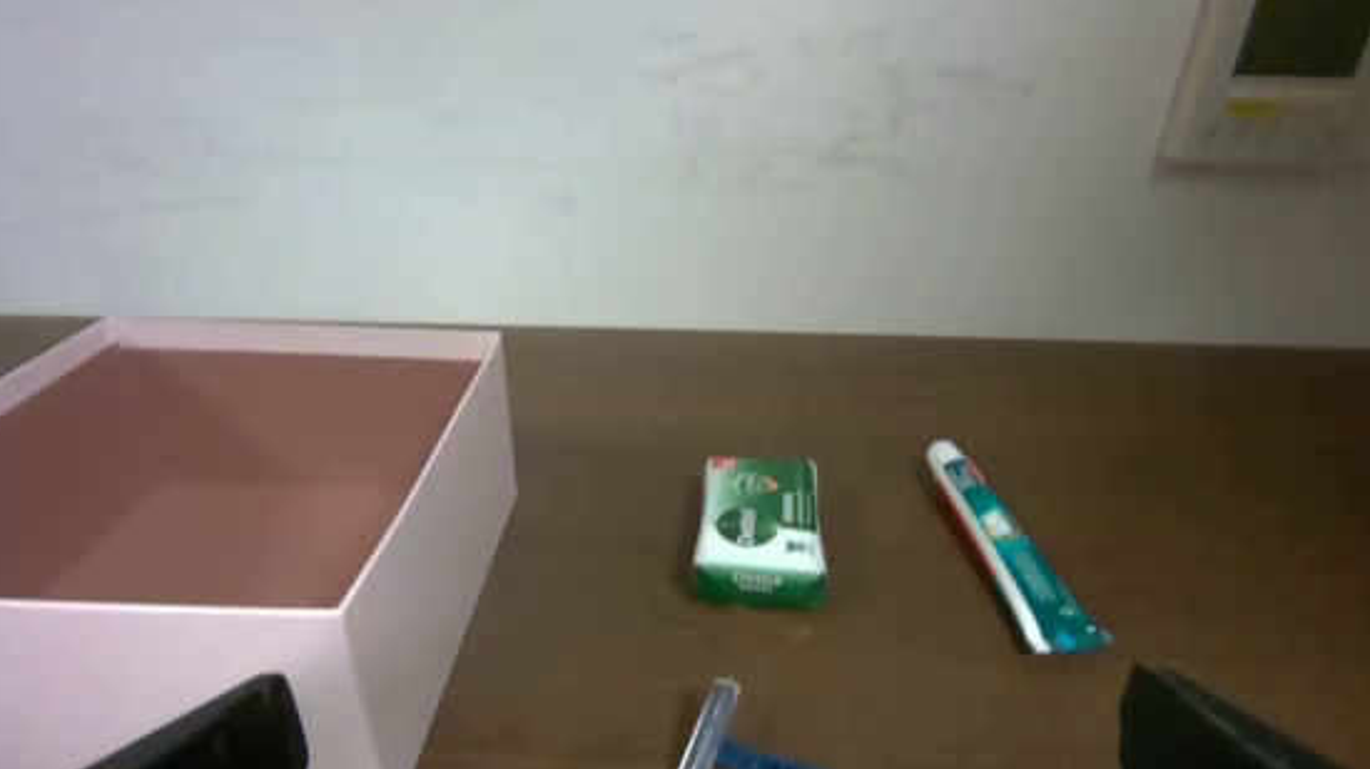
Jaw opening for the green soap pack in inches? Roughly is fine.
2 in.
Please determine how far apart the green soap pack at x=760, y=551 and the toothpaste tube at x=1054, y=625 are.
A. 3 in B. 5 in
B
